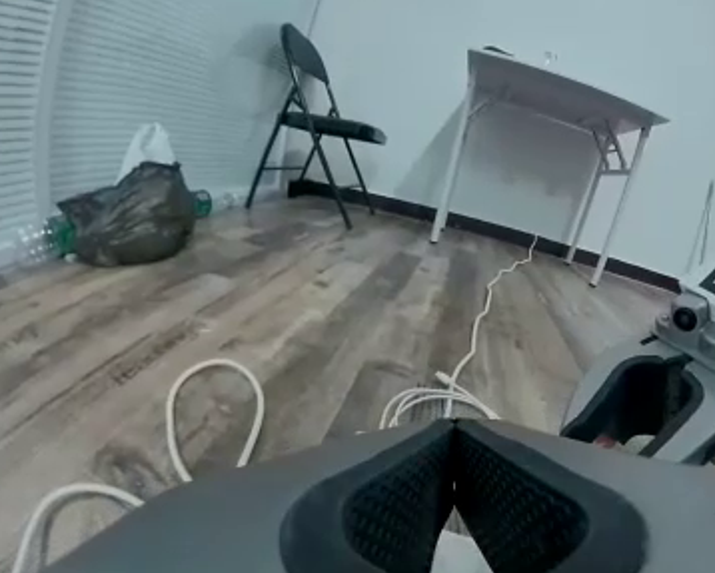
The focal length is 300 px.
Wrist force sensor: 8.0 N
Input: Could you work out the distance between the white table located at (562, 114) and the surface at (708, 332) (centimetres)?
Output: Around 152.0 cm
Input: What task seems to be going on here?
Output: No clear task can be made out, as the gripper is just facing a room with cables on the floor.
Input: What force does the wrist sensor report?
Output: 8.0 N
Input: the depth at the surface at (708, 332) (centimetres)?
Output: Around 10.9 cm
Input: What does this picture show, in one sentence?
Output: A gripper camera looks across a wood-look floor with white cables on it, towards a dark bag, a black folding chair and a light-coloured table by the walls.
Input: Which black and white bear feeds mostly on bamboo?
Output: The giant panda feeds mostly on bamboo.
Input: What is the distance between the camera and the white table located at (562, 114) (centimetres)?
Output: Around 110.2 cm
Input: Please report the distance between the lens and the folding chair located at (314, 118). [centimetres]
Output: Around 113.2 cm
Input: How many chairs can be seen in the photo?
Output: There is one chair.
